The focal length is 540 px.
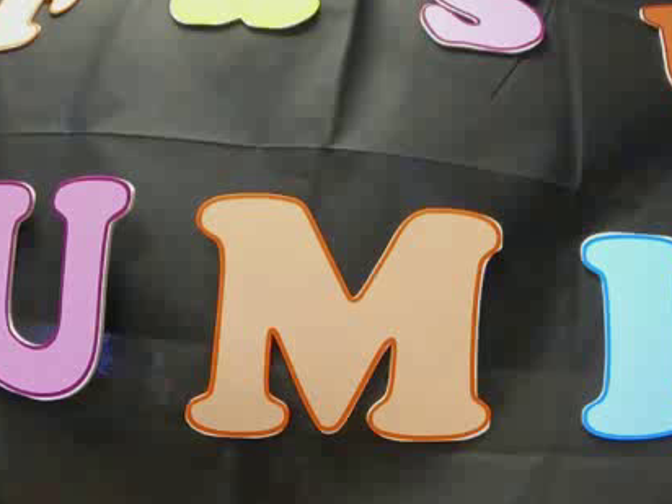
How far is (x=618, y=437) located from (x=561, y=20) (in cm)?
77.1

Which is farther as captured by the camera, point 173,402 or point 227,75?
point 227,75

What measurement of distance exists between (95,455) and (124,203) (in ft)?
1.237

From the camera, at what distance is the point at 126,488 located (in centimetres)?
58.3

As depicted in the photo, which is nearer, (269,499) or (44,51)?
(269,499)

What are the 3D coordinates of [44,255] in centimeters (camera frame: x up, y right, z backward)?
(0.4, -39.5, -63.3)

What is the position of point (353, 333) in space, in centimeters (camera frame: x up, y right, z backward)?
(-10.9, 2.0, -60.9)

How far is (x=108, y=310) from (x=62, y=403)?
0.522ft

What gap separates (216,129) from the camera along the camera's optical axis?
69.3 centimetres

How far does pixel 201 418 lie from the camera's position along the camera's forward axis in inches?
23.07

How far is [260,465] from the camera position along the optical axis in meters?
0.578

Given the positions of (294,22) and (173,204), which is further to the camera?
(294,22)

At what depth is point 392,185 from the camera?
67.1 centimetres

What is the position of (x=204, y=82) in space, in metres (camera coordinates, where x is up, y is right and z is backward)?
(0.284, -0.194, -0.718)

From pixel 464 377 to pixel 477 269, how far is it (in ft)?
0.497

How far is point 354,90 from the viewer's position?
2.387 ft

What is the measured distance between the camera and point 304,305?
61.9 centimetres

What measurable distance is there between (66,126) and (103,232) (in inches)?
8.52

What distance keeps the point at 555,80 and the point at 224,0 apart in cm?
56.2

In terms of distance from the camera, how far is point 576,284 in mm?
629

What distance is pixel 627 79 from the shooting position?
73.4 centimetres
